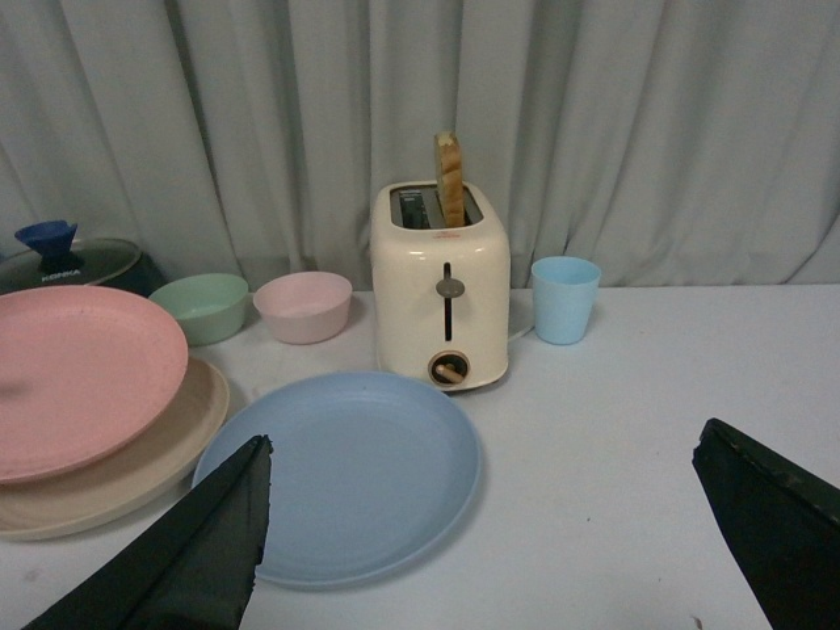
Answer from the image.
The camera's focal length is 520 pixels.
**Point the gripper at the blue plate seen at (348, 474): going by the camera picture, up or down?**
down

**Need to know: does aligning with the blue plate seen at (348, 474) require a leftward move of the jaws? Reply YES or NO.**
YES

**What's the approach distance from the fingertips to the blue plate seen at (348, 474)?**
23.9 centimeters

